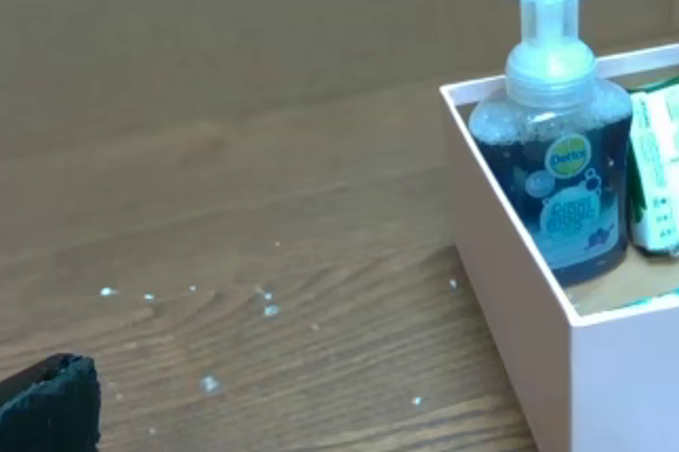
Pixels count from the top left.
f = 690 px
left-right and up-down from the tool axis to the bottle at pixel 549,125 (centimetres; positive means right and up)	[6.0, -5.4]
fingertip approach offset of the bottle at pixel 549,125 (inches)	8.6
